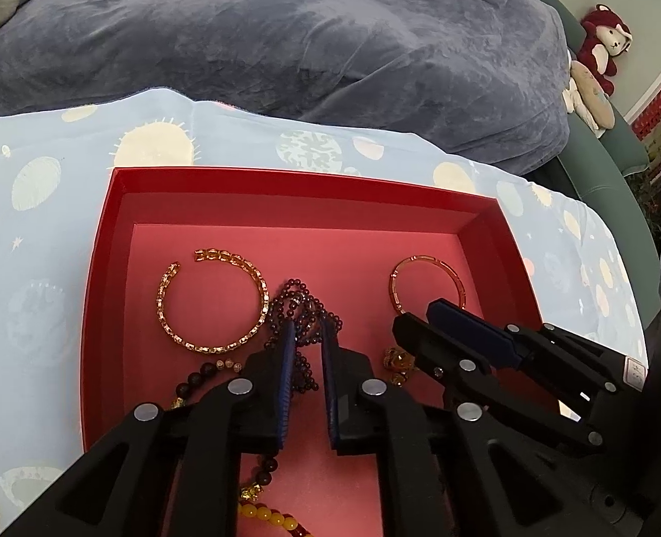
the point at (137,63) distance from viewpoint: 16.2 inches.
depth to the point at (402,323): 5.7 inches.
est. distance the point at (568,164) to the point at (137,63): 51.5 inches.
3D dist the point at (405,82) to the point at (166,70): 20.2 inches.
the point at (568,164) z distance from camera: 32.6 inches.
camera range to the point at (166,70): 17.5 inches.
